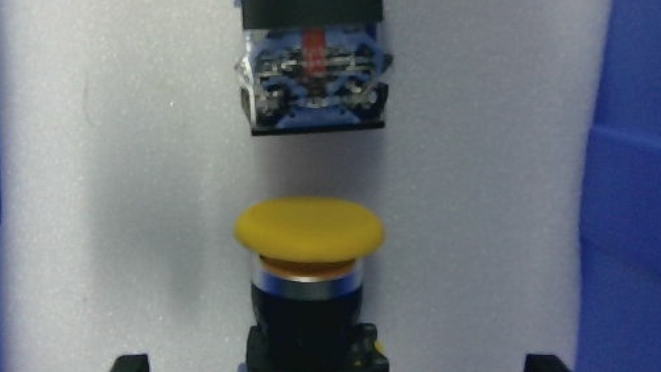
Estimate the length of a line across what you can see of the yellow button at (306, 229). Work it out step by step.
True span ~ 3.9 cm
Edge pixels: (235, 229), (383, 229)
Span in pixels = 383 - 235 = 148 px
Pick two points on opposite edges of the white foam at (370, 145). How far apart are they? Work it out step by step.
True span ~ 16.5 cm
Edge pixels: (1, 145), (583, 145)
Span in pixels = 583 - 1 = 582 px
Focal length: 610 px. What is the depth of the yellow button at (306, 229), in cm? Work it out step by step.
Distance = focal length * true span / span in pixels = 610 * 3.9 / 148 = 16.1 cm
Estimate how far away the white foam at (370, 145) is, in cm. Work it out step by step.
Distance = focal length * true span / span in pixels = 610 * 16.5 / 582 = 17.3 cm
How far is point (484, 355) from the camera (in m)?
0.185
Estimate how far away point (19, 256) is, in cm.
17.7
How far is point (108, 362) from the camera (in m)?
0.183
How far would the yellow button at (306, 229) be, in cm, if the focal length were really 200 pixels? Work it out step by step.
Distance = focal length * true span / span in pixels = 200 * 3.9 / 148 = 5.3 cm
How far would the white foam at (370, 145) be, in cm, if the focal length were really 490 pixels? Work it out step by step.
Distance = focal length * true span / span in pixels = 490 * 16.5 / 582 = 13.9 cm
